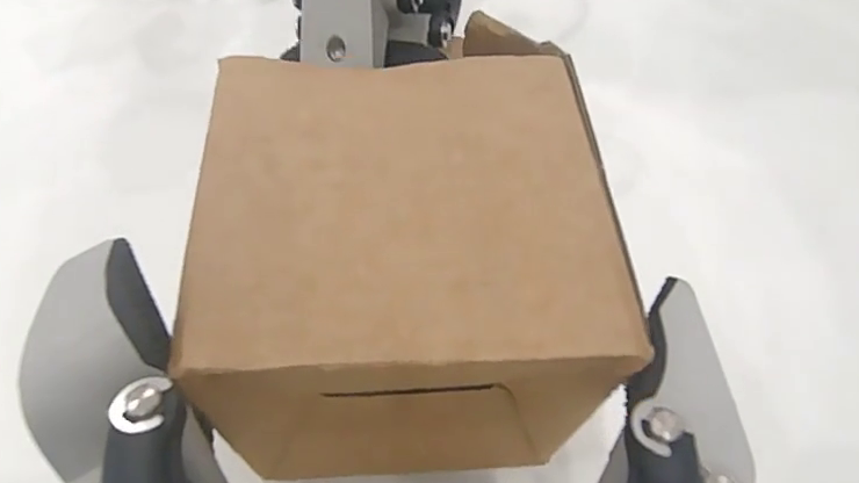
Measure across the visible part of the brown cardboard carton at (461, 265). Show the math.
Physical size: about 7.7 cm
Opposite edges: (183, 270), (629, 262)
Apparent size = sqrt((629 - 183)^2 + (270 - 262)^2) = 446 px
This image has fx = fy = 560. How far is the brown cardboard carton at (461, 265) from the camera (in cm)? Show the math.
Distance from the camera = focal length * physical size / apparent size = 560 * 7.7 / 446 = 9.7 cm
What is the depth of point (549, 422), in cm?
11.6
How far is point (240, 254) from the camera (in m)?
0.10
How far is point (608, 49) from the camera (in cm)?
26.0
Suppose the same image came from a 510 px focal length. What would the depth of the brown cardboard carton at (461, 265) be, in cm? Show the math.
Distance from the camera = focal length * physical size / apparent size = 510 * 7.7 / 446 = 8.8 cm
